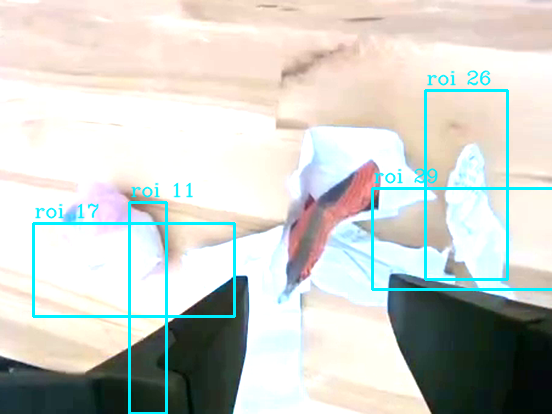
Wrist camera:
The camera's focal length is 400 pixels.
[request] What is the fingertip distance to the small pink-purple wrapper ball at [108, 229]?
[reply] 122 millimeters
